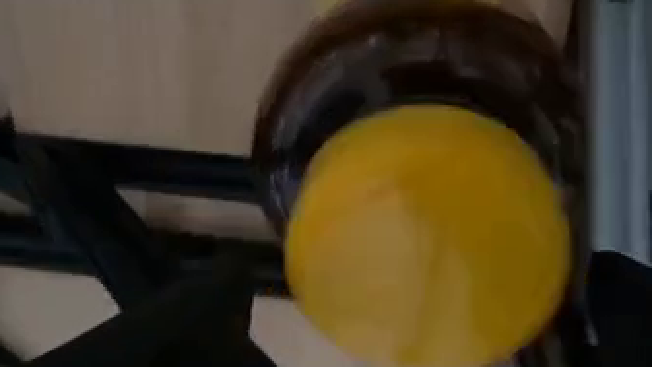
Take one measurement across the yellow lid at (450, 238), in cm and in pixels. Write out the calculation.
True span ≈ 4.6 cm
Endpoints: (286, 238), (569, 238)
Span in pixels = 569 - 286 = 283 px
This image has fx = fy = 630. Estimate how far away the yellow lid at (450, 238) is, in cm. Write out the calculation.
Depth = focal length · true span / span in pixels = 630 · 4.6 / 283 = 10.2 cm
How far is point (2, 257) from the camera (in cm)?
31.2
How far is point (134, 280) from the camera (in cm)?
23.2
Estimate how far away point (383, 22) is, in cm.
11.9
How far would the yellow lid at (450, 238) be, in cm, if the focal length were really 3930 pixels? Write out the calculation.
Depth = focal length · true span / span in pixels = 3930 · 4.6 / 283 = 63.9 cm
